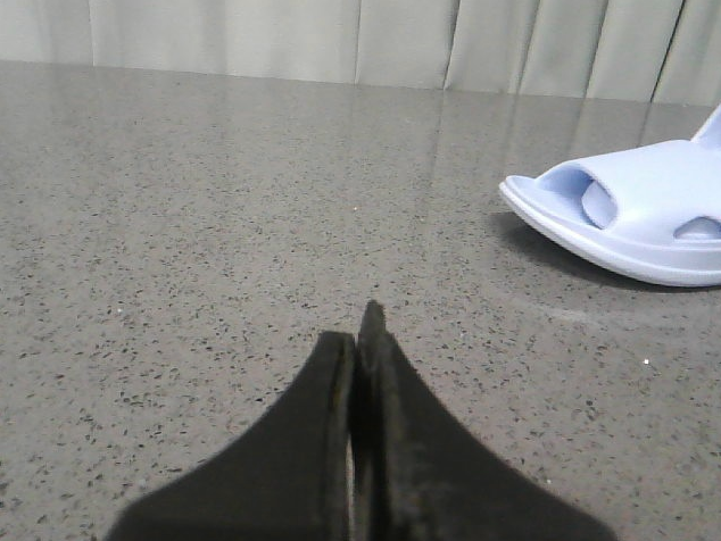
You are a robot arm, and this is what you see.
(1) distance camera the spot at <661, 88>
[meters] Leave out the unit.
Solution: 0.75
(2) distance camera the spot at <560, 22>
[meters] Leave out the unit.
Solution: 0.70
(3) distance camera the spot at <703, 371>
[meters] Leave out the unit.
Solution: 0.25
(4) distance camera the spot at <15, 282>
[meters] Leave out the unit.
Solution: 0.27
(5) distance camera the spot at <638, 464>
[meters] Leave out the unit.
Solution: 0.20
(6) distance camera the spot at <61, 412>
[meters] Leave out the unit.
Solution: 0.20
